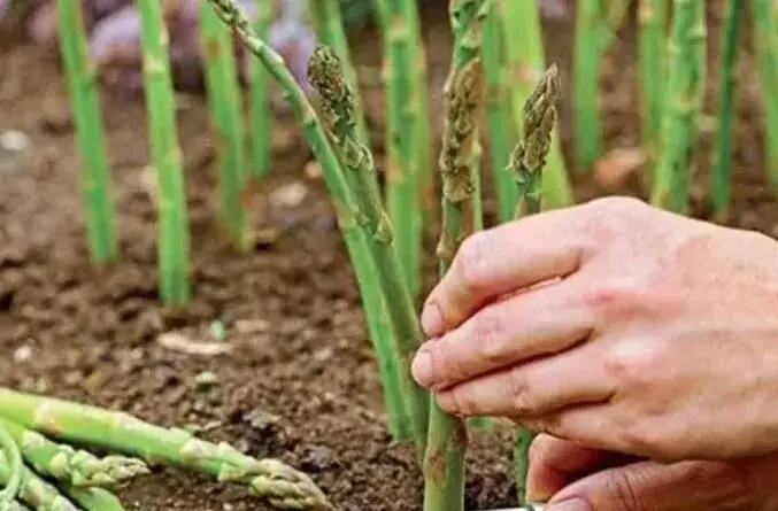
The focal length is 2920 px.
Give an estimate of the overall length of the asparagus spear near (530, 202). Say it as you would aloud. one hundred forty-five millimetres
